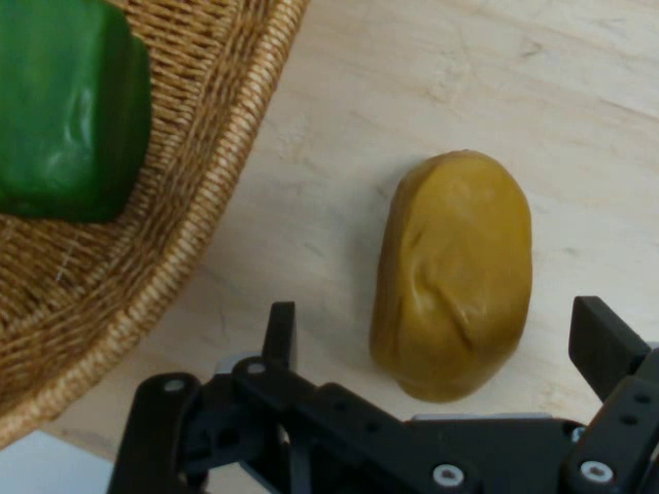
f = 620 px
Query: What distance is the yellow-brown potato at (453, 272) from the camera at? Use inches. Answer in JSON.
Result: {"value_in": 8.7}
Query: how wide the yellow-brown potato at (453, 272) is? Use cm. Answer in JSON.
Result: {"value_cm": 5.8}
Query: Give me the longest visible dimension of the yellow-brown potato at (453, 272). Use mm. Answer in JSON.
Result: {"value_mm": 98}
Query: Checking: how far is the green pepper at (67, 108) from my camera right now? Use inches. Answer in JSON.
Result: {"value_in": 8.4}
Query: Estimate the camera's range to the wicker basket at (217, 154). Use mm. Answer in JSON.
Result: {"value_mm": 203}
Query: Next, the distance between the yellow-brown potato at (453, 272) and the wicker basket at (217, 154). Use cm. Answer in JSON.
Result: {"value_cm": 9.1}
